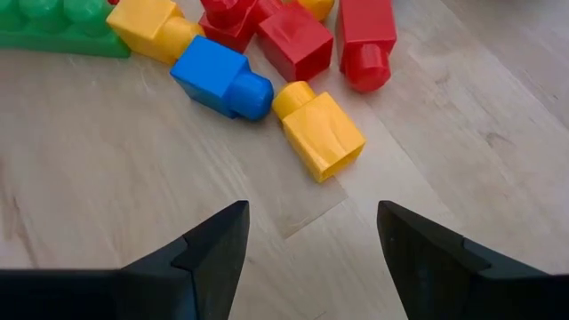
Straight-line check: does the yellow single-stud brick at column 326, row 139 lie within 4.1 cm of the fingertips?

no

left or right: which way should the long green brick at column 54, row 26 move to be centred horizontally in the shot?

right

Which side of the gripper jaws is the blue block at column 216, row 78 on in the image, right or left?

left

On screen, is the yellow single-stud brick at column 326, row 139 positioned down or up compared with the long green brick at column 54, row 26?

down

Which direction in the image, down or up, should the long green brick at column 54, row 26 be moved toward the blue block at column 216, row 78?

down

